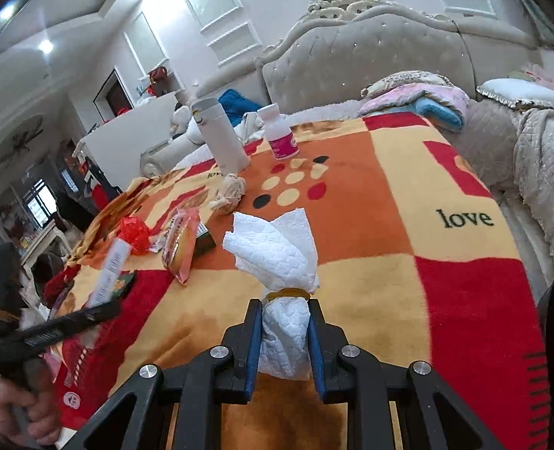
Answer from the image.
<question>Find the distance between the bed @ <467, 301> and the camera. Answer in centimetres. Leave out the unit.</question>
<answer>10.5</answer>
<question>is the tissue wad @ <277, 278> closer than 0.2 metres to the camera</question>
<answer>Yes.</answer>
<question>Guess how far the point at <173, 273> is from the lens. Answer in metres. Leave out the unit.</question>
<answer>0.240</answer>
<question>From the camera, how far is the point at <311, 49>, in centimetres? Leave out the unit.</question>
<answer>122.1</answer>
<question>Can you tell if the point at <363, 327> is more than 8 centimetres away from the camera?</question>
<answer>Yes.</answer>
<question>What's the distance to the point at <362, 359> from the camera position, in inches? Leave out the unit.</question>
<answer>2.6</answer>
